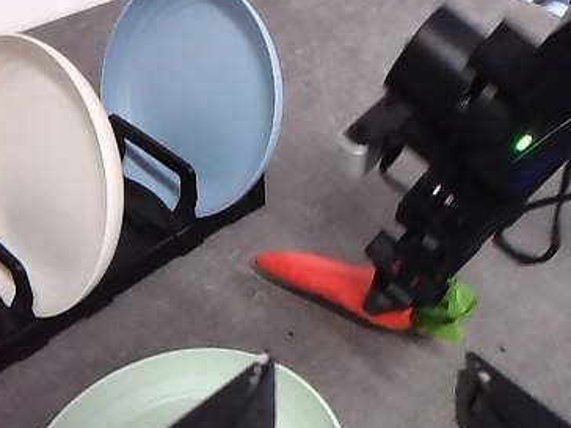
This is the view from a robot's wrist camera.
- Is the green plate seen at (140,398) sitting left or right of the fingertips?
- Left.
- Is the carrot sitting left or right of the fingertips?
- Left.
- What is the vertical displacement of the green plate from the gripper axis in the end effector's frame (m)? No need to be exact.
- Down: 0.20m.
